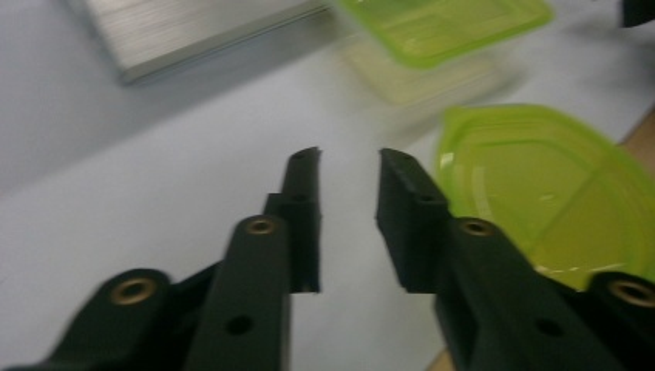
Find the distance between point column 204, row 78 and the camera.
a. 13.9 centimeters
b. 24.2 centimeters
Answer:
b.
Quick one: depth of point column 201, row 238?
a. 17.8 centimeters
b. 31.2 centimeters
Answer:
a.
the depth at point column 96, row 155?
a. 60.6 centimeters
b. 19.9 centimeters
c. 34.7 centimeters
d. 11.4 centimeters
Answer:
b.
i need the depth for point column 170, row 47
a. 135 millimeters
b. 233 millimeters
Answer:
b.
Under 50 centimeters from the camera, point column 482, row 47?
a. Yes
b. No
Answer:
a.
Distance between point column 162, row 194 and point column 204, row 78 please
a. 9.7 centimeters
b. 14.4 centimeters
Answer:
a.
